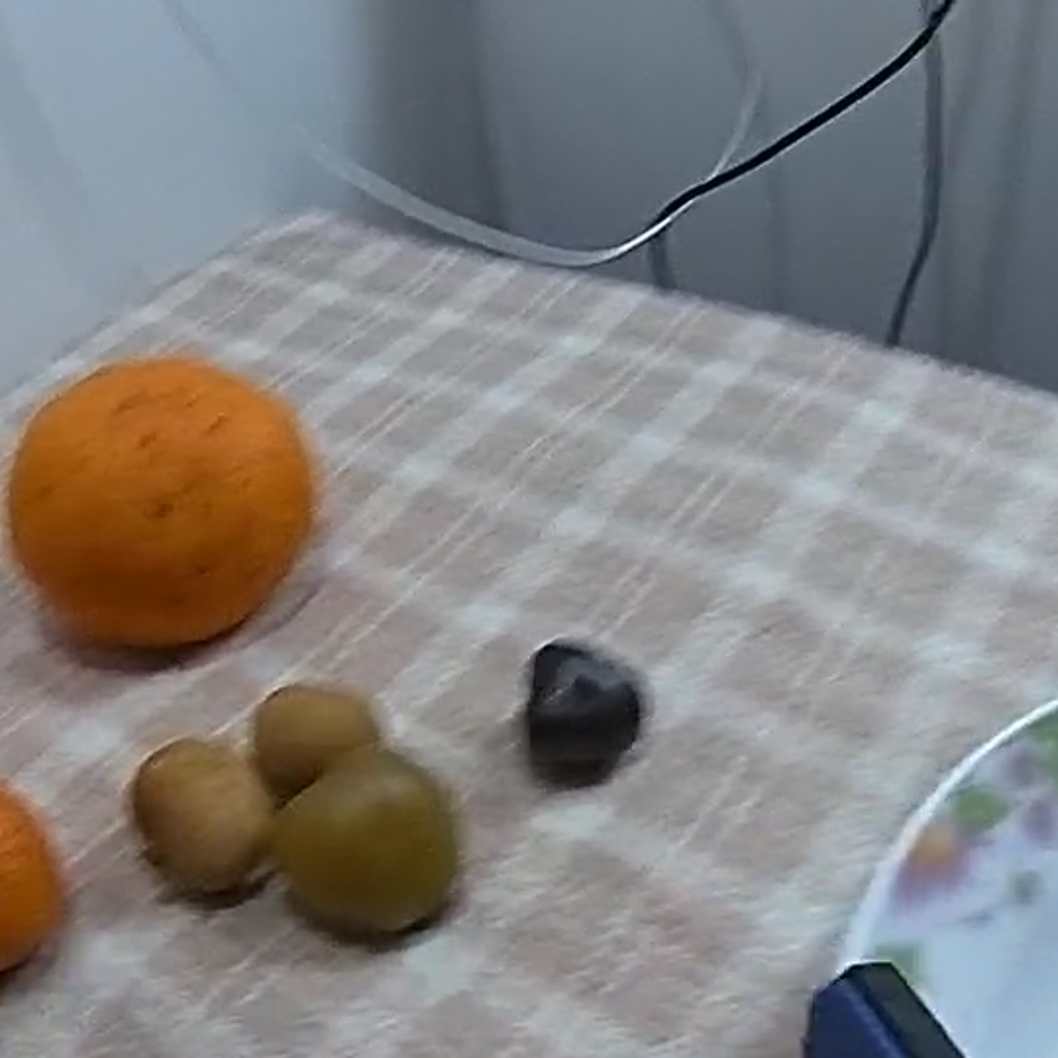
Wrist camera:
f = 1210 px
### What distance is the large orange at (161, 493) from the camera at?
257 millimetres

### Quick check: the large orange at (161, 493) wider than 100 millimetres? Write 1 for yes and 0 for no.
0

